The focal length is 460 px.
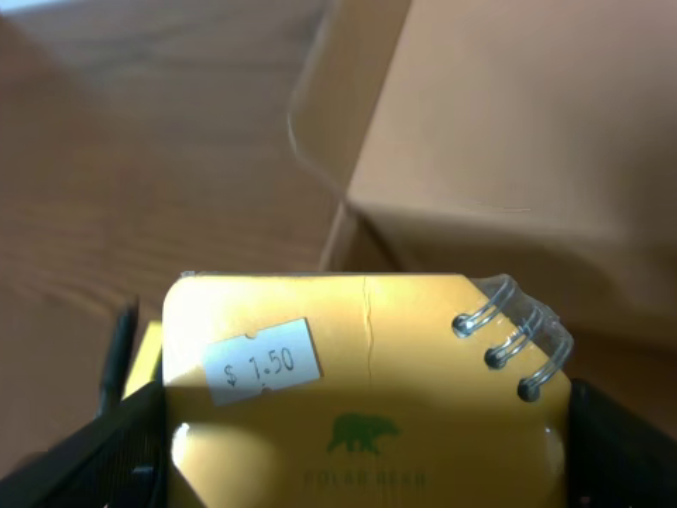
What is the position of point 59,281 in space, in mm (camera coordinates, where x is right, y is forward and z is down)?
(-208, 350, 21)

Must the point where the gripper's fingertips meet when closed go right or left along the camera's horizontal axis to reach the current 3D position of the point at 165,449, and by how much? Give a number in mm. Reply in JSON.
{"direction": "left", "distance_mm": 37}

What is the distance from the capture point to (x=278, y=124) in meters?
0.326

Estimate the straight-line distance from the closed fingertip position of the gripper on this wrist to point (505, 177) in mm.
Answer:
85

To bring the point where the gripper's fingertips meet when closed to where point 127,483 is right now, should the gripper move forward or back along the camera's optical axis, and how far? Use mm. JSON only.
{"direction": "back", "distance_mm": 19}

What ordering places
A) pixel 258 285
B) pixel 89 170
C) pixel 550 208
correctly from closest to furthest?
pixel 258 285, pixel 550 208, pixel 89 170

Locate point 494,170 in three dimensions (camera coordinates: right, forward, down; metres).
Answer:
(0.048, 0.138, -0.026)

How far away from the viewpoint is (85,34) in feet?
1.642

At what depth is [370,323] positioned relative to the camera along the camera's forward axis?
0.086m

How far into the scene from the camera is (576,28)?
5.73 inches

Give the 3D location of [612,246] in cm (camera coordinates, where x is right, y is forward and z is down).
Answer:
(7.5, 12.1, -0.2)

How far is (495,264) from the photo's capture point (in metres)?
0.157

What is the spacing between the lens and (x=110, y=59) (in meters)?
0.456

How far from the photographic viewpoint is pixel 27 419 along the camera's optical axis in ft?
1.010

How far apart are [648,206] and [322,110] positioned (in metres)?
0.095

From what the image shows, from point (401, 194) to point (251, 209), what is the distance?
0.173m

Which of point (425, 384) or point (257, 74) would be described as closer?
point (425, 384)

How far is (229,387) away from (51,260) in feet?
1.129

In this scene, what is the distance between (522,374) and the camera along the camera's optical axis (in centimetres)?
8.3

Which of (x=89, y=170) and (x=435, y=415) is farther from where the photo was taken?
(x=89, y=170)

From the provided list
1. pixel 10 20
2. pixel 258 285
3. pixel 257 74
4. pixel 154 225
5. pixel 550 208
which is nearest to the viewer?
pixel 258 285

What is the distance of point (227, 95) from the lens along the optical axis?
14.22 inches

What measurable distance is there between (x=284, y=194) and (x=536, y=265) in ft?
0.610

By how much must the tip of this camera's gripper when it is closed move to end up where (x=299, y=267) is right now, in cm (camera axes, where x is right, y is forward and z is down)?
(-2.7, 17.5, -2.7)

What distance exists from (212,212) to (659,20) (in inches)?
10.37

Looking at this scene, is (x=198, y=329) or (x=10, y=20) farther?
(x=10, y=20)

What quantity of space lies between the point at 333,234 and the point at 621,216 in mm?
85
